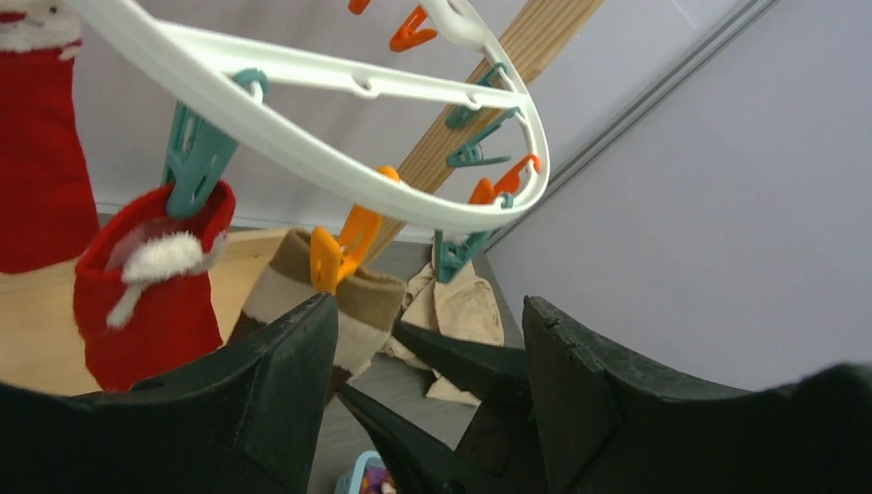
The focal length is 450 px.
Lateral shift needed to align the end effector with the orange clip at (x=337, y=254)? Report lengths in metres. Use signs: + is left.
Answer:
0.039
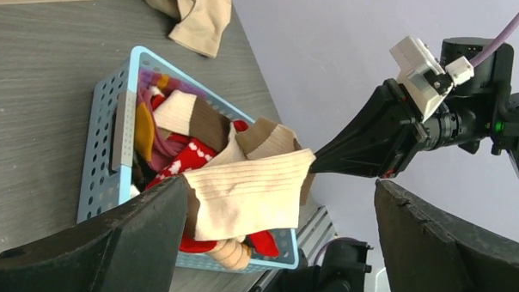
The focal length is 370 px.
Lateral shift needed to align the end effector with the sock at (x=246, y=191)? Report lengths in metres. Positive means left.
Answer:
0.036
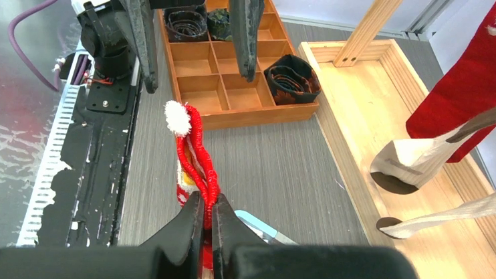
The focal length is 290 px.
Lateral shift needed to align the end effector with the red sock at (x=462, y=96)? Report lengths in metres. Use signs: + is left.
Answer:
-0.291
